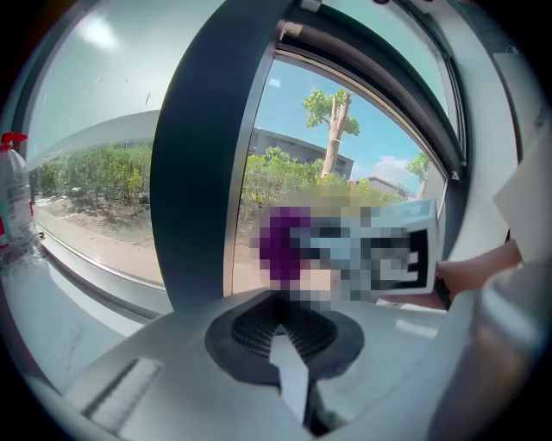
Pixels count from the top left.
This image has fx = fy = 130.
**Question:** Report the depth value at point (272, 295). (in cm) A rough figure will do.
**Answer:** 9 centimetres

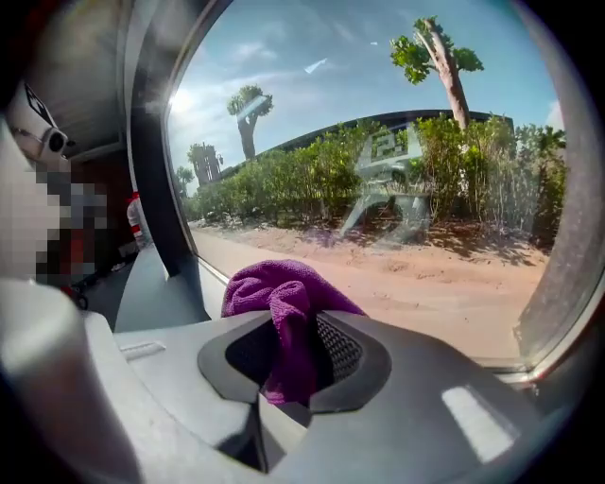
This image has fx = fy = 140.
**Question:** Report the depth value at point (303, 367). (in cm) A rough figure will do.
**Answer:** 8 centimetres

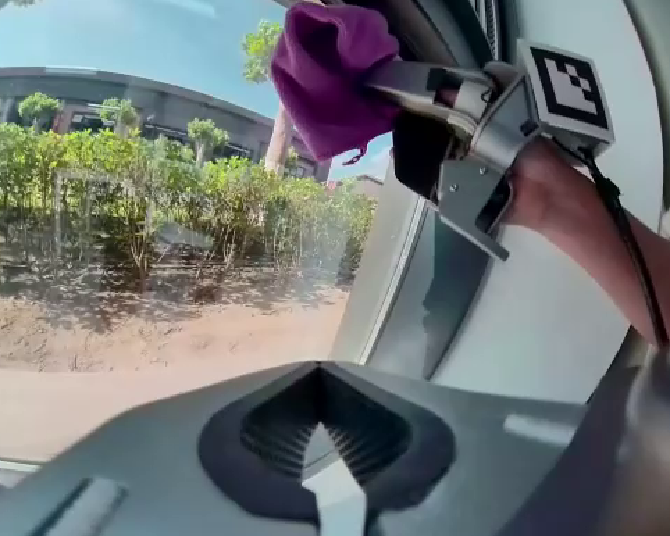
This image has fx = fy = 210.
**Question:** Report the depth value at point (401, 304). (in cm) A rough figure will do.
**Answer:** 35 centimetres

